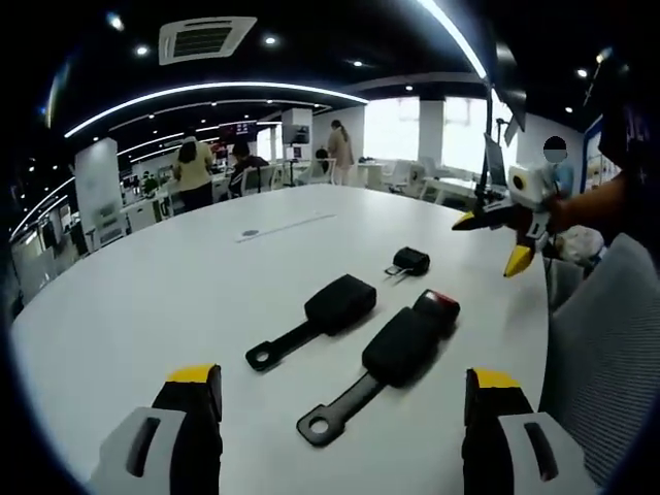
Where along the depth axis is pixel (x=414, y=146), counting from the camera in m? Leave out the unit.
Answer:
3.82
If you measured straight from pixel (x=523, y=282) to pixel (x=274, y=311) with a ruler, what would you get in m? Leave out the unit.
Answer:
0.41
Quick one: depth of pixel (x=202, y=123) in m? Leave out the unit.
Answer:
4.46
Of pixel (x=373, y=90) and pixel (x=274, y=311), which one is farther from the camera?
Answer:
pixel (x=373, y=90)
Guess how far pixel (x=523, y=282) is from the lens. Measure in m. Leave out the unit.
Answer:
0.29
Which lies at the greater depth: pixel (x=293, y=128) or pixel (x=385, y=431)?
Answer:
pixel (x=293, y=128)
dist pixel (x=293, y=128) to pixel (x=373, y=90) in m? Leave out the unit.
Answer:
2.31
